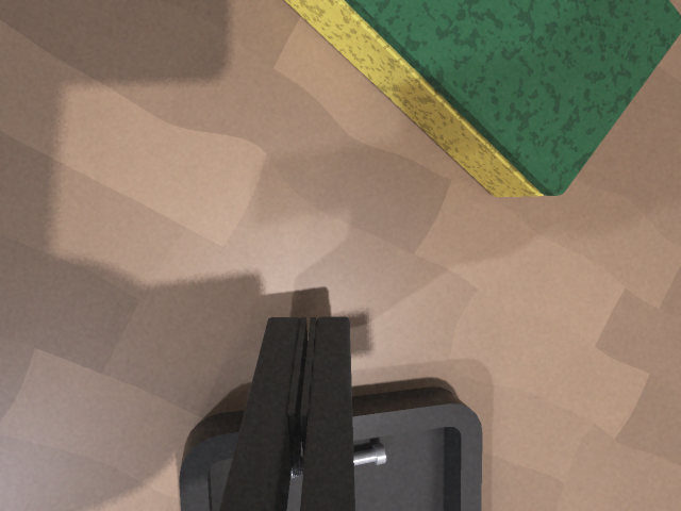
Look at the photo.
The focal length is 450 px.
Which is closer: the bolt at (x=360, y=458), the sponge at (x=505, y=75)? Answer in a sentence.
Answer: Checking the bolt at (x=360, y=458) against the sponge at (x=505, y=75), the one with less depth is the sponge.
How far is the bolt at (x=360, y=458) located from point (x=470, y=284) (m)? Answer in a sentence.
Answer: Measured point to point, the bolt at (x=360, y=458) and point (x=470, y=284) are 0.068 m apart.
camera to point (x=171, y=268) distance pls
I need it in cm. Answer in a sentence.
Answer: From the viewpoint of this photo, point (x=171, y=268) is 13.3 cm away.
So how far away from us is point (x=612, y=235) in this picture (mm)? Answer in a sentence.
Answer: The distance from the camera to point (x=612, y=235) is 168 mm.
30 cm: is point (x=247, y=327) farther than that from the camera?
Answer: no
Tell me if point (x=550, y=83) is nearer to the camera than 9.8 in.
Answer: yes
